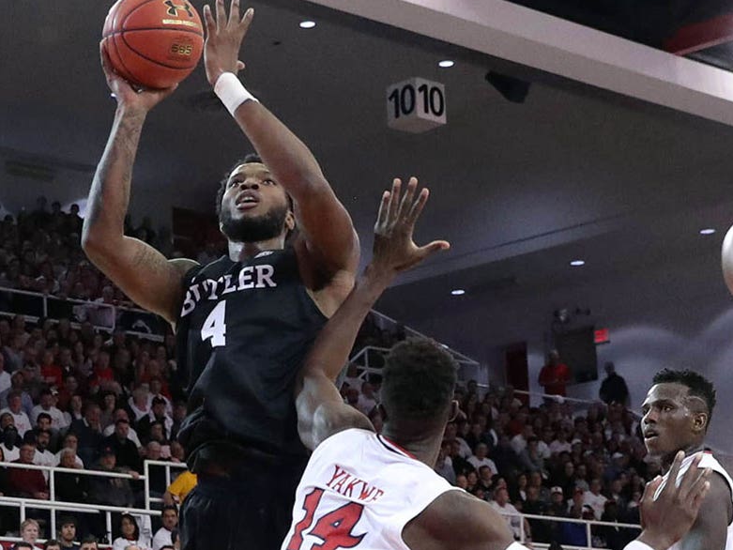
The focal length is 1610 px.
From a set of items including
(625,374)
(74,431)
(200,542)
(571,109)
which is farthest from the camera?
(625,374)

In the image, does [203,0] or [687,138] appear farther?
[687,138]

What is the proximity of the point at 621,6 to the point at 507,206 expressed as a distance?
30.5 feet

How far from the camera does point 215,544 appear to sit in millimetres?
4748

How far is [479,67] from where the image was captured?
16.6 m

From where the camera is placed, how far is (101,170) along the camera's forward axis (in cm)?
521

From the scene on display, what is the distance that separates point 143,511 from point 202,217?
35.8ft

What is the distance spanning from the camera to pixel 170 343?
20569 mm

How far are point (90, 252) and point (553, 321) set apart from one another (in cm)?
2287

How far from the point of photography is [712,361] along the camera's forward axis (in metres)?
26.3

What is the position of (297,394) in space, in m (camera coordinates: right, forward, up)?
(-0.20, 4.75, -0.35)

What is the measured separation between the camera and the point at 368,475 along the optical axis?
4043mm

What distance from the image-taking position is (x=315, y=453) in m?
4.23

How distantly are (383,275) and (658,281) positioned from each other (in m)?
22.4

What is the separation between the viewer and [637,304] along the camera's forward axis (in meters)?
27.1

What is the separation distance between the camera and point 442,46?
1445 centimetres

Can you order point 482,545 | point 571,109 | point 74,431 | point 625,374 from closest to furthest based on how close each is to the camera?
point 482,545 < point 74,431 < point 571,109 < point 625,374

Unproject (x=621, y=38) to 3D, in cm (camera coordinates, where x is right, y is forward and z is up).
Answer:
(240, 1508, 223)

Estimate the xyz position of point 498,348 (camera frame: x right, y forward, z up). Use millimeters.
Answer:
(2335, 28349, -1301)

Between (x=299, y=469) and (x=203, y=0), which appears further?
(x=203, y=0)

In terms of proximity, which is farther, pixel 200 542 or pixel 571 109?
pixel 571 109

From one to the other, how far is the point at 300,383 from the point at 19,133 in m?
18.5

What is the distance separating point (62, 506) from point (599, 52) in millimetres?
6266
